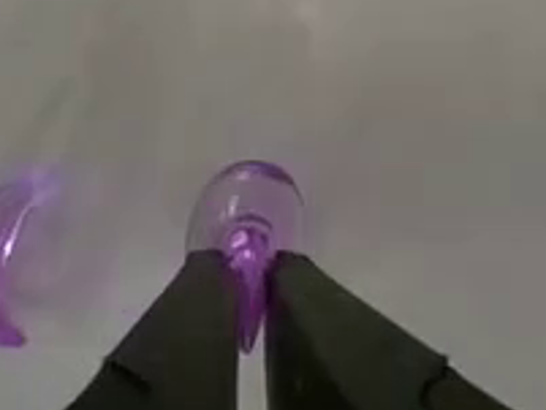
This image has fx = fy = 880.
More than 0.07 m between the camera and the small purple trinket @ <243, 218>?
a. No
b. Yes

b

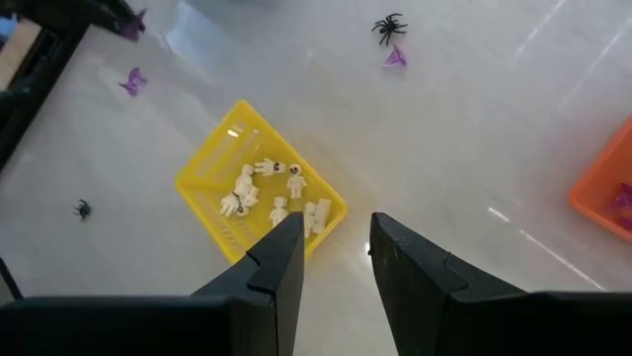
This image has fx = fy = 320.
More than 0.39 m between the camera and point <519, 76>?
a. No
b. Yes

a

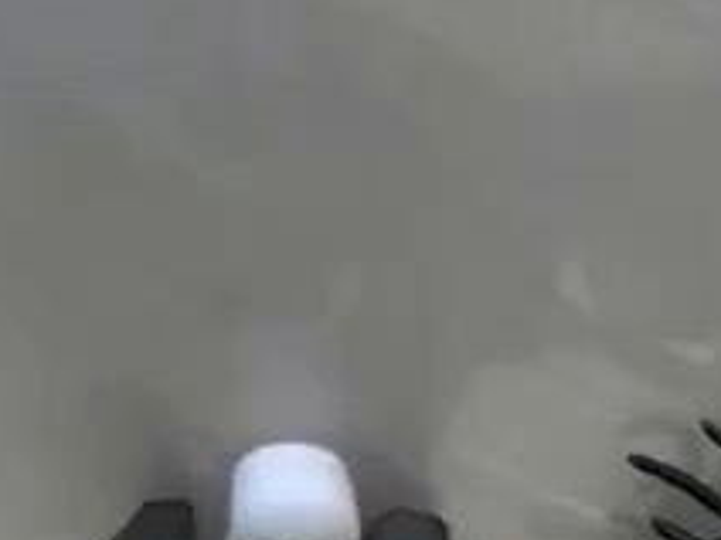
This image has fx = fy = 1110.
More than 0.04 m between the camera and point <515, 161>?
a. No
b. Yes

b

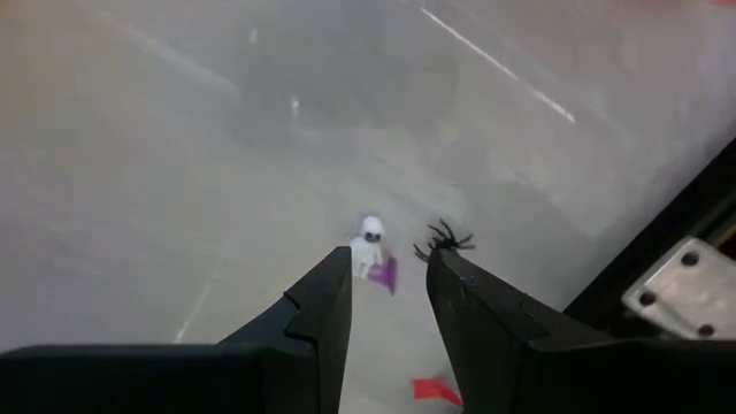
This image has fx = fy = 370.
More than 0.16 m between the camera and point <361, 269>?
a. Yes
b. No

a

